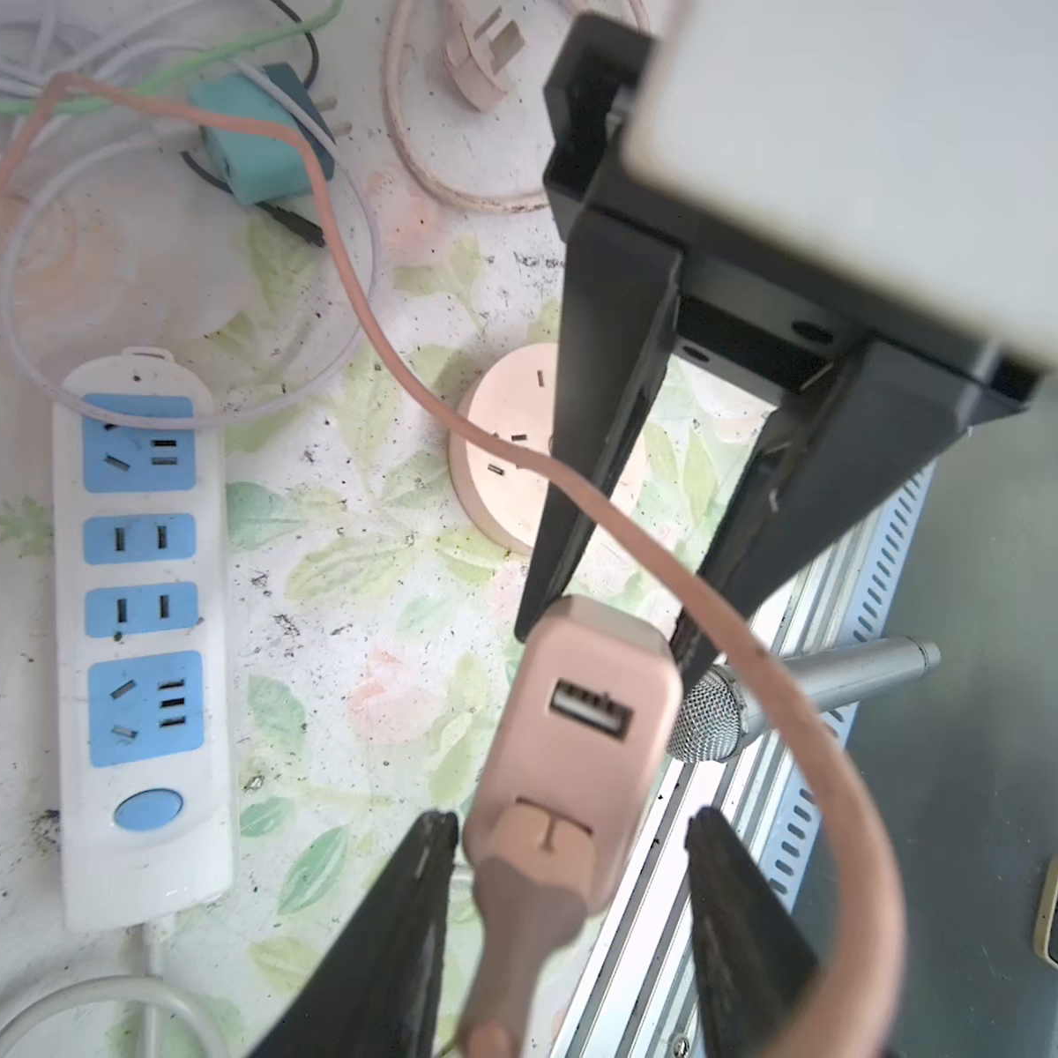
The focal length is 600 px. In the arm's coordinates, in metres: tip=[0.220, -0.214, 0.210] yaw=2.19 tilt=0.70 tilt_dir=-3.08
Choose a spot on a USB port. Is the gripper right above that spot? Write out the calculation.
USB port: pixel (590, 707)
Where the gripper would land: (567, 853)
Offset right in the picture ≈ 0.001 m
Offset up in the picture ≈ 0.022 m
Picture right, in the arm's axes = (cos(yaw), sin(yaw)) = (cos(2.19), sin(2.19)) = (-0.580, 0.814)
Picture up, in the arm's axes = (-sin(yaw), cos(yaw)) = (-0.814, -0.580)
Move = offset right * picture right + offset up * picture up = 0.001 * (-0.580, 0.814) + 0.022 * (-0.814, -0.580) = (-0.018, -0.012) m
Goal = tip + move = (0.220, -0.214) + (-0.018, -0.012) = (0.202, -0.226) m
Length of the move = sqrt((-0.018)^2 + (-0.012)^2) = 0.022 m
Lined up (within 0.02 m)? 0.022 >= 0.02, so no
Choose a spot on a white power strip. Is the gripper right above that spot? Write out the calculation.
White power strip: pixel (137, 482)
Where the gripper would land: (567, 853)
Offset right in the picture ≈ -0.095 m
Offset up in the picture ≈ 0.074 m
Picture right, in the arm's axes = (cos(yaw), sin(yaw)) = (cos(2.19), sin(2.19)) = (-0.580, 0.814)
Picture up, in the arm's axes = (-sin(yaw), cos(yaw)) = (-0.814, -0.580)
Move = offset right * picture right + offset up * picture up = -0.095 * (-0.580, 0.814) + 0.074 * (-0.814, -0.580) = (-0.005, -0.120) m
Goal = tip + move = (0.220, -0.214) + (-0.005, -0.120) = (0.215, -0.334) m
Length of the move = sqrt((-0.005)^2 + (-0.120)^2) = 0.120 m
Lined up (within 0.02 m)? 0.120 >= 0.02, so no
